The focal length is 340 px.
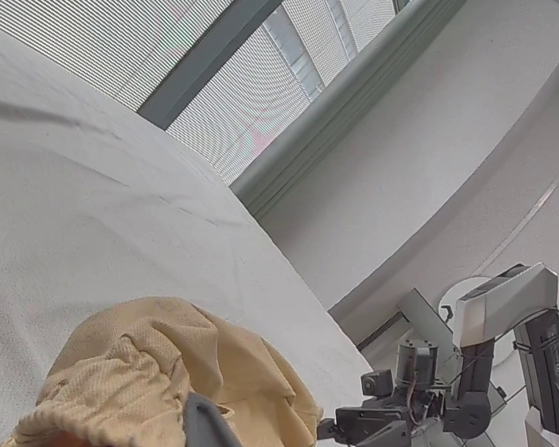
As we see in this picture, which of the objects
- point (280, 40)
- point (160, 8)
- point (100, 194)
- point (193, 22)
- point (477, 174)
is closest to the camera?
point (100, 194)

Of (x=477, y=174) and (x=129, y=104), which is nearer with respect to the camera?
(x=129, y=104)

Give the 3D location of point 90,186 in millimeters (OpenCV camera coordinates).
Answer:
(-287, -59, 473)

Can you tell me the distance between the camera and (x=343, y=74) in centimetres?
195.5

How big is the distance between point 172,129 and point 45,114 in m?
1.021

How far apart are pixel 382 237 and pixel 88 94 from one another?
1.813m

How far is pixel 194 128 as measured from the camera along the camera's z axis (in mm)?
1606

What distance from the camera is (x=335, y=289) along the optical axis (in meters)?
2.192

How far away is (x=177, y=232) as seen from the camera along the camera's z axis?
63.8 centimetres

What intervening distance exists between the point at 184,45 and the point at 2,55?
35.95 inches

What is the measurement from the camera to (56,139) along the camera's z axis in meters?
0.483

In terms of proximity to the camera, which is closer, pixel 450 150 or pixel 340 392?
pixel 340 392

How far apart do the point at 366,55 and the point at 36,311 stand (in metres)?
2.126

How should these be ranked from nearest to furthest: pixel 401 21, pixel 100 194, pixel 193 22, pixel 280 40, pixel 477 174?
1. pixel 100 194
2. pixel 193 22
3. pixel 280 40
4. pixel 401 21
5. pixel 477 174

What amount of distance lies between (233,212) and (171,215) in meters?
0.558

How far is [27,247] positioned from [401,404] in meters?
0.471

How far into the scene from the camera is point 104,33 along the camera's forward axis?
3.452 feet

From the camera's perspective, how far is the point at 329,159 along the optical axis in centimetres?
234.8

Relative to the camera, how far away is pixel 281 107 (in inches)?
76.19

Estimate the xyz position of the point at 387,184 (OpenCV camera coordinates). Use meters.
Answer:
(0.687, -0.241, 2.211)

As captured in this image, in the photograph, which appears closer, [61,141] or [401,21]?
[61,141]

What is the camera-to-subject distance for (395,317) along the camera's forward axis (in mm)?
2579

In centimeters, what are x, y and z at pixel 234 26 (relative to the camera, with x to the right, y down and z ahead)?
(-15.0, -84.8, 135.6)
